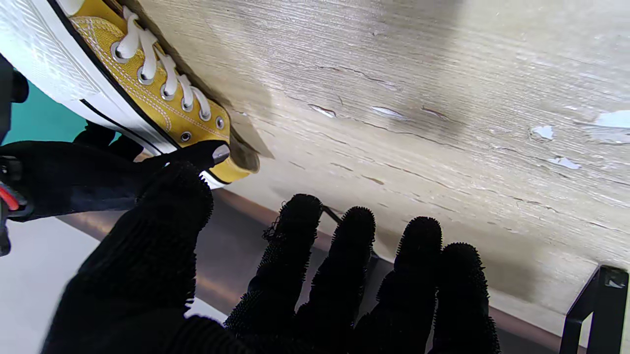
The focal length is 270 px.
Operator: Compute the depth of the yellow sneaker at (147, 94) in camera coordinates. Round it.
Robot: approximately 18 centimetres
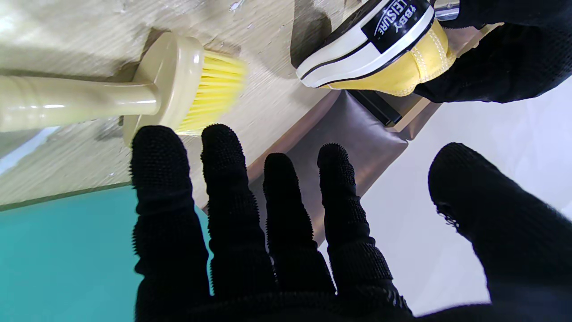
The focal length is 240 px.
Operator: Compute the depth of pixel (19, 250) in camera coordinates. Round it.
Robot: approximately 13 centimetres
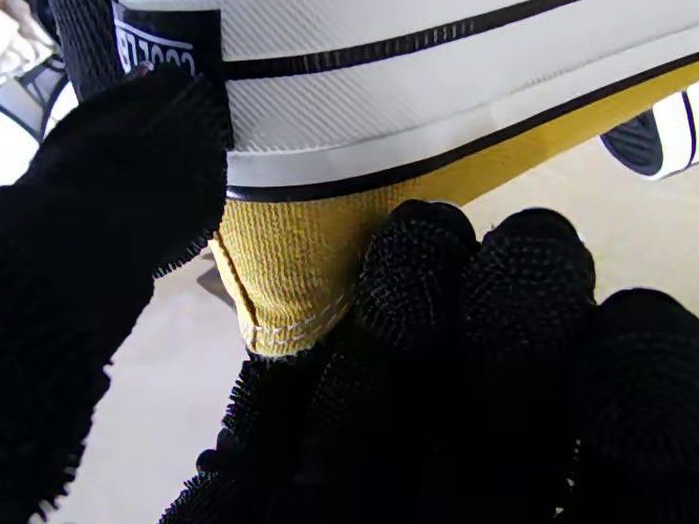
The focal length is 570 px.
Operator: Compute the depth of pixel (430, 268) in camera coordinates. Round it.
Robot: approximately 11 centimetres
